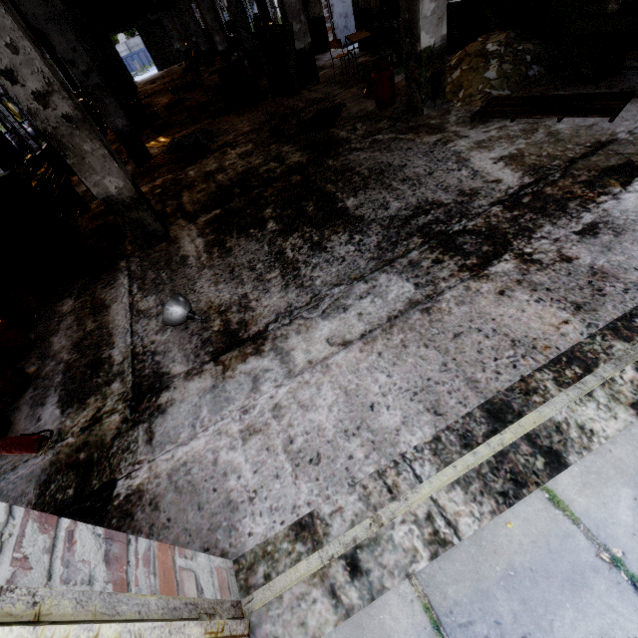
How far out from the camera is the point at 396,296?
3.32 metres

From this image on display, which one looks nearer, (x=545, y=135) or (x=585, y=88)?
(x=545, y=135)

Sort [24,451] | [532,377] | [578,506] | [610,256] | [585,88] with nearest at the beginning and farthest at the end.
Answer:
[578,506] < [532,377] < [610,256] < [24,451] < [585,88]

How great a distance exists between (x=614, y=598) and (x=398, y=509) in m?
1.11

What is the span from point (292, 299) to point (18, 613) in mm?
3079

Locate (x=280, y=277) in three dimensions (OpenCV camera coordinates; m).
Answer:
(-0.49, -0.53, 4.09)

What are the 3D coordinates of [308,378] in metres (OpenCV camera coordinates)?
(-0.10, 0.55, 2.95)

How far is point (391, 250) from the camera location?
384cm

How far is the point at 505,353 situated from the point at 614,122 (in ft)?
14.0

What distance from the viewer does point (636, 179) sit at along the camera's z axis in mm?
3486

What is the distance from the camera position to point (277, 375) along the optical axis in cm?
307

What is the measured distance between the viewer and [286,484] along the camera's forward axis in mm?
2369

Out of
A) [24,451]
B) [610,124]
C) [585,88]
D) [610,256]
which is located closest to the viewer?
[610,256]

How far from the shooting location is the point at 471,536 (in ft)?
6.44

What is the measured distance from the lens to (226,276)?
4.45 m

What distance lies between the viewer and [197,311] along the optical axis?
13.4 feet

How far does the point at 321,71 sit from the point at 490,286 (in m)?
12.6

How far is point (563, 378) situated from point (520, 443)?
0.62 m

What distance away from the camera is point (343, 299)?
138 inches

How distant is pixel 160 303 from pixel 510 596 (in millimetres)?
4577

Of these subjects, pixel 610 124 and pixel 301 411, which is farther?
pixel 610 124

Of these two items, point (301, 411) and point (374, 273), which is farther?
point (374, 273)

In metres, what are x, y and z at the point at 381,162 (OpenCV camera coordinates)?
(1.07, -2.67, 5.46)
